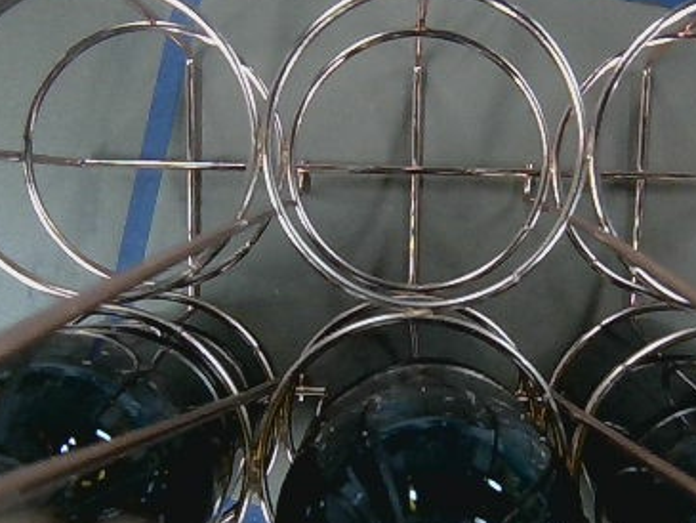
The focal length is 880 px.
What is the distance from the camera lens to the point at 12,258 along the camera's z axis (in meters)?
0.360

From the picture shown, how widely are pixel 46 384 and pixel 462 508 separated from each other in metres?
0.101

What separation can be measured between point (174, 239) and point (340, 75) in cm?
9.2

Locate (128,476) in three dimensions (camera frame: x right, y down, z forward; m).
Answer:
(-0.048, 0.047, 0.194)

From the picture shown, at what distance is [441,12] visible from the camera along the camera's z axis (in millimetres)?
344

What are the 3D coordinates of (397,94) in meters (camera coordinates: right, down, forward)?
(0.019, -0.065, 0.347)

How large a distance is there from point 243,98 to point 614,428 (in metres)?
0.198

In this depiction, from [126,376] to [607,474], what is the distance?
0.124 m

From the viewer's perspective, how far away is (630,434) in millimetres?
217

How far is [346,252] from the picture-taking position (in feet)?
1.150

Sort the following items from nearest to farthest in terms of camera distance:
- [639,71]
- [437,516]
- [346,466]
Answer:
[437,516]
[346,466]
[639,71]

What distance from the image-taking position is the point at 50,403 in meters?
0.201

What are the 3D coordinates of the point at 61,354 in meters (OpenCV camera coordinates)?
(-0.070, 0.023, 0.219)

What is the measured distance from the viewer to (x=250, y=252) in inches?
13.90

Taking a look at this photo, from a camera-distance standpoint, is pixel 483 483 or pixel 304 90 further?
pixel 304 90

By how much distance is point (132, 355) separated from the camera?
230mm

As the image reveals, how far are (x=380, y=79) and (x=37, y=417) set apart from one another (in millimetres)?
200

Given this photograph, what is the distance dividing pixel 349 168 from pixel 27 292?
138 millimetres

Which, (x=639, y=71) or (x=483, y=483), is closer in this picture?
(x=483, y=483)

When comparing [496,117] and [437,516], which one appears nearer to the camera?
[437,516]

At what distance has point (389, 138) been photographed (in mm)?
348

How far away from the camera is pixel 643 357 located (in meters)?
0.253

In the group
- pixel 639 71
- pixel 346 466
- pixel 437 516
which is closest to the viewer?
pixel 437 516
